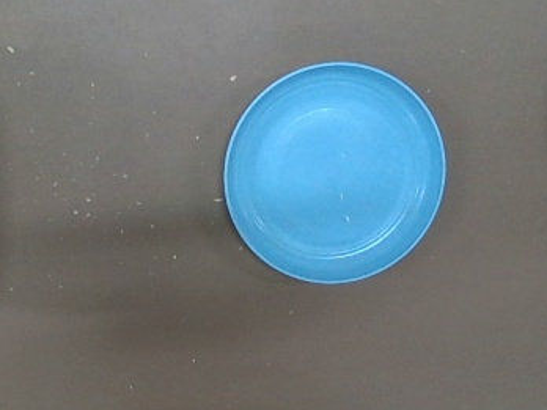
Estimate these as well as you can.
Input: Which has the larger distance to the camera, the spot at 137,101 or the spot at 475,366?
Output: The spot at 475,366.
Input: Which has the larger distance to the camera, the spot at 57,223 or the spot at 532,380?
Output: The spot at 532,380.
Input: How far into the scene is the spot at 324,87, counting from the camera? A rough figure will do. Spell it out.
Output: Fifty-five centimetres.
Input: Tell me the distance between the spot at 532,380 and the spot at 190,297. A rough figure will do. Spell it out.
Output: Thirty-six centimetres.
Input: Please give distance of the spot at 475,366 from the spot at 211,153. A rough figure will do. Spell it out.
Output: Thirty-four centimetres.
